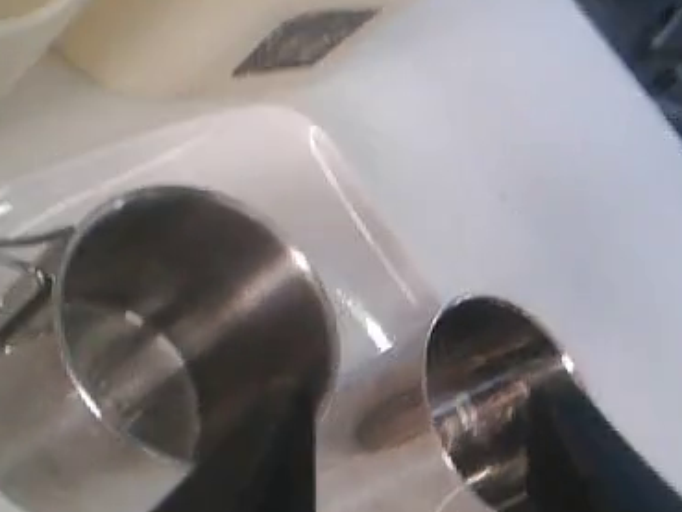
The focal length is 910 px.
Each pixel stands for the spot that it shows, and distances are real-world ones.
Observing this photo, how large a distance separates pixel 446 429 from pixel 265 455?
0.787 feet

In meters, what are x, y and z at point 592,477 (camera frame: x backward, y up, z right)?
(-0.101, -0.024, 0.028)

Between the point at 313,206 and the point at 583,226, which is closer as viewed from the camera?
the point at 313,206

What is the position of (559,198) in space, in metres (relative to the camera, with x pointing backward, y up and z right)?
(-0.543, 0.035, 0.132)

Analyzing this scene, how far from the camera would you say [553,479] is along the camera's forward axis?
0.383ft

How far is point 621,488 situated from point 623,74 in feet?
2.141

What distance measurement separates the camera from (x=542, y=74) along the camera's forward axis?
612 millimetres

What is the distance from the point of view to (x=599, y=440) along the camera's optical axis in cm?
10.4

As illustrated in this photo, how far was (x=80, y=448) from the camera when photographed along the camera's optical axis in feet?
0.785

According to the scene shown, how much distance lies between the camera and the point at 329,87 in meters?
0.463

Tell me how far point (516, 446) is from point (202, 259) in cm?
13.2

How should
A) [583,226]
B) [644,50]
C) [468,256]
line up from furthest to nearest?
[644,50] > [583,226] > [468,256]

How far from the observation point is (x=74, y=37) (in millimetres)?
347

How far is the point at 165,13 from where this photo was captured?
32.2 cm

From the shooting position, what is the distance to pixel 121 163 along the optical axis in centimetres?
35.9

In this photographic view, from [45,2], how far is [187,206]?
67 millimetres

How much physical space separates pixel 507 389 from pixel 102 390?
0.460 feet

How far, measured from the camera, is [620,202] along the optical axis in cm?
58.7

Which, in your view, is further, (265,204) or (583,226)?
(583,226)

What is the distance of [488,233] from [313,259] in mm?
128

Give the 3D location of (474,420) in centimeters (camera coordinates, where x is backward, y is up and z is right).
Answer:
(-33.5, -6.0, 4.9)

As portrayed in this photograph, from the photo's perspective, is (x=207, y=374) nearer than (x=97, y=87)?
Yes

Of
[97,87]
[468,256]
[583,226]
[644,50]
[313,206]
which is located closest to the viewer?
[97,87]
